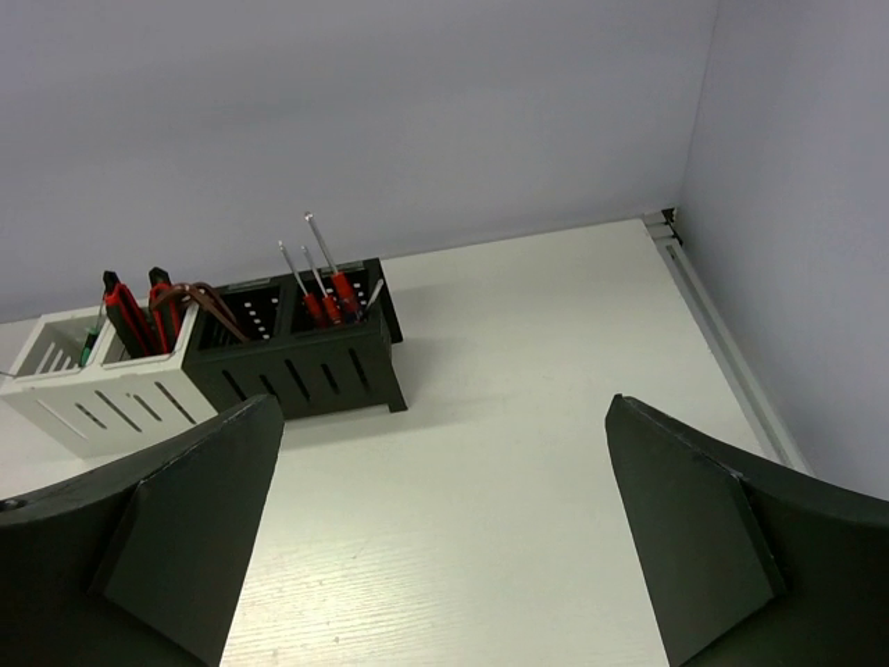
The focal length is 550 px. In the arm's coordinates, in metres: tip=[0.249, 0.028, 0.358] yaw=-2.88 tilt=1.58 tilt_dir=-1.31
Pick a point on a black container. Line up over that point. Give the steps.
Black container: pixel (320, 371)
Spot straight below the gripper: below the image
Gap right in the image ≈ -0.162 m
Gap up in the image ≈ 0.236 m
Image right, in the arm's axes = (cos(yaw), sin(yaw)) = (cos(-2.88), sin(-2.88)) = (-0.966, -0.259)
Image up, in the arm's axes = (-sin(yaw), cos(yaw)) = (0.259, -0.966)
Move = gap right · image right + gap up · image up = -0.162 · (-0.966, -0.259) + 0.236 · (0.259, -0.966) = (0.218, -0.186) m
Target = tip + move = (0.249, 0.028) + (0.218, -0.186) = (0.467, -0.158) m
Distance to move = √(0.218² + (-0.186)²) = 0.287 m
Lined up before moving (within 0.02 m)? 0.287 ≥ 0.02, so no
